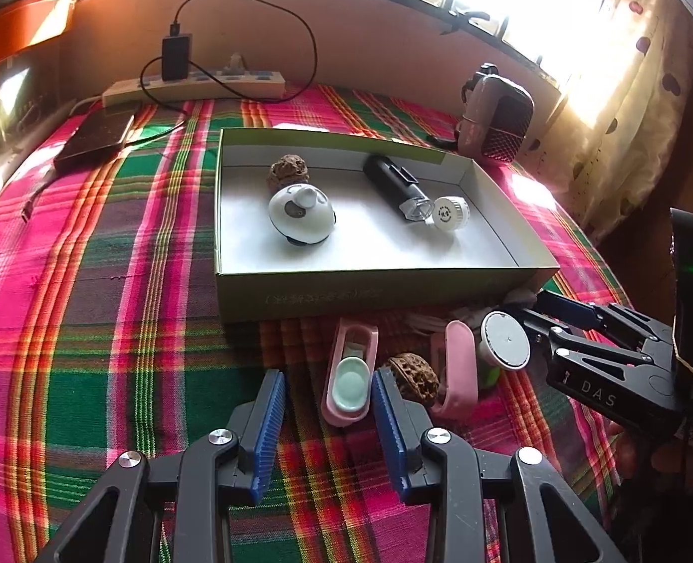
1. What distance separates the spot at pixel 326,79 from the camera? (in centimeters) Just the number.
46.2
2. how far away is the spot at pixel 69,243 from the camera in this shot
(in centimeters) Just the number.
13.7
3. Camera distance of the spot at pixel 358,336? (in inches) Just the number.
5.3
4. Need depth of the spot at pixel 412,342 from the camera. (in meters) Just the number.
0.162
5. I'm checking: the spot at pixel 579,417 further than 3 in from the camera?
yes
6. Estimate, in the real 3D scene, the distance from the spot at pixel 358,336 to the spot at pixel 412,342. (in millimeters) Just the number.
43
